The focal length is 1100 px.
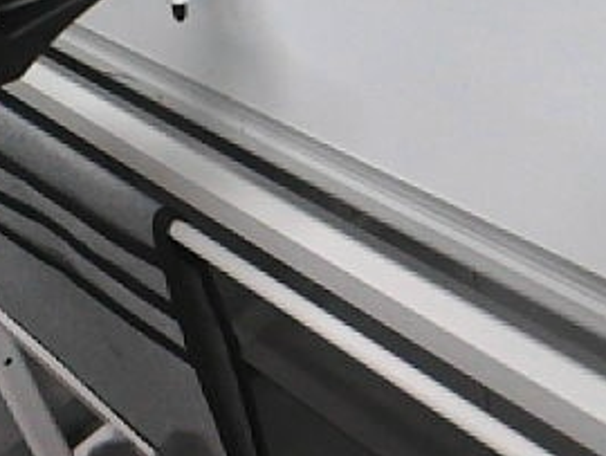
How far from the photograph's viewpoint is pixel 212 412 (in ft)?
2.03

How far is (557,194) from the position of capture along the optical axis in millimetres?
298

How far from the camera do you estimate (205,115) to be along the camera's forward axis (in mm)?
411

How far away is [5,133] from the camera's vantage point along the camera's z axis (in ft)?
2.02

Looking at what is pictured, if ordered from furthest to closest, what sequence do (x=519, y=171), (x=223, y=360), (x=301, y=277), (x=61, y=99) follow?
1. (x=223, y=360)
2. (x=61, y=99)
3. (x=301, y=277)
4. (x=519, y=171)

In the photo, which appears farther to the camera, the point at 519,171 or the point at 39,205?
the point at 39,205

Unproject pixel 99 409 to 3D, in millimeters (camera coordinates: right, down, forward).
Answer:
(-156, 140, 836)

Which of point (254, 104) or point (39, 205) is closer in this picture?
point (254, 104)

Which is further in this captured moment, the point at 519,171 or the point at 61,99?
the point at 61,99

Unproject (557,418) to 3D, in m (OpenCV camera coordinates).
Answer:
(0.077, 0.058, 0.351)

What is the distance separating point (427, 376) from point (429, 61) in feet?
0.50

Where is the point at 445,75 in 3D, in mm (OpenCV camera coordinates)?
(38, -41, 303)

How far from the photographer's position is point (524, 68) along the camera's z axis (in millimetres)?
280

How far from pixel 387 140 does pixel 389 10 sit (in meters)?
0.05

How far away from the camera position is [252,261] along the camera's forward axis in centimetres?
47.5

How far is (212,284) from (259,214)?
125 mm

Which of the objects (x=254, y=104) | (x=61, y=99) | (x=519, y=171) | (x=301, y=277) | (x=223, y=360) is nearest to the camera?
(x=519, y=171)

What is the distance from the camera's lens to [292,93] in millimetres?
364

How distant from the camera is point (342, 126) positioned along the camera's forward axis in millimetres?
353

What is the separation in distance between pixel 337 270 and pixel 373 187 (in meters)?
0.06

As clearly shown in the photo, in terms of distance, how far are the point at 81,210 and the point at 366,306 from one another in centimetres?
23.2

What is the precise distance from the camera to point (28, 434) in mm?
1138

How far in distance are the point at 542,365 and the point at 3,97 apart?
364mm
